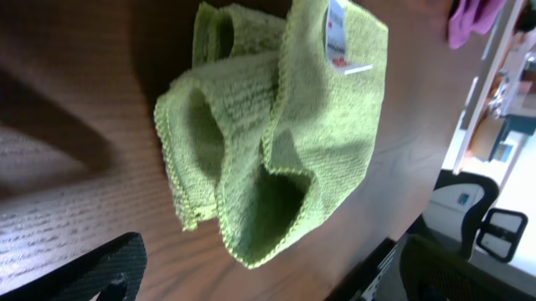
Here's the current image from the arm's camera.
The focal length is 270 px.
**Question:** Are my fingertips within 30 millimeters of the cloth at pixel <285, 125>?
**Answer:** No

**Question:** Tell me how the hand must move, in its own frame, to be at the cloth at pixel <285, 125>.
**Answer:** 7 millimeters to the right, 35 millimeters up, 28 millimeters forward

